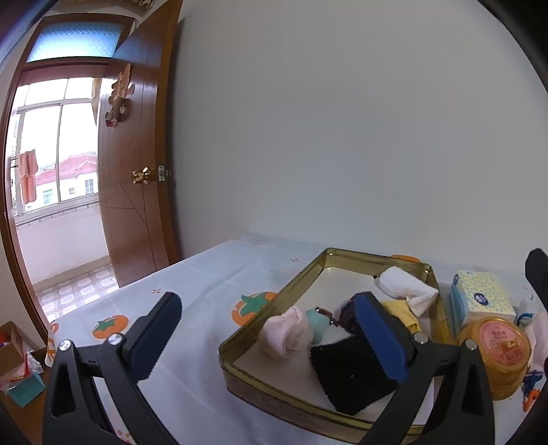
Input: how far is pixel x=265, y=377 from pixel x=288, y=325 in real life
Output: 59 millimetres.
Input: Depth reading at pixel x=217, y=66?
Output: 548 millimetres.
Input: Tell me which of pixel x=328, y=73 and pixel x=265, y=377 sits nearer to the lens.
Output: Pixel x=265, y=377.
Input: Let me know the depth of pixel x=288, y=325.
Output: 174 millimetres.
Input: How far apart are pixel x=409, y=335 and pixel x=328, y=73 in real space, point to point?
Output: 564 millimetres.
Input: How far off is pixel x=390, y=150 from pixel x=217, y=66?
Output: 631 millimetres.
